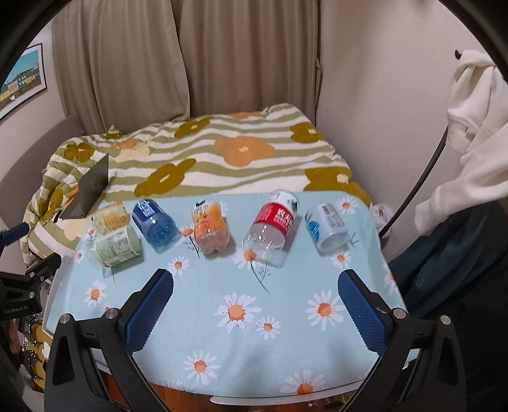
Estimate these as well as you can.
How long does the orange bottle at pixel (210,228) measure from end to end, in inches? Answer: In the real world, the longest dimension of the orange bottle at pixel (210,228) is about 3.6 in.
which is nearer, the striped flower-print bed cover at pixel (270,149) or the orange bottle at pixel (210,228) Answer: Out of the striped flower-print bed cover at pixel (270,149) and the orange bottle at pixel (210,228), closest to the camera is the orange bottle.
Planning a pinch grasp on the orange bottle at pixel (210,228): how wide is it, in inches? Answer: The span of the orange bottle at pixel (210,228) from edge to edge is 2.1 in.
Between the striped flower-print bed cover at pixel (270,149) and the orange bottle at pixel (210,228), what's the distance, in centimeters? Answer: Taking depth into account, the striped flower-print bed cover at pixel (270,149) and the orange bottle at pixel (210,228) are 71.3 cm apart.
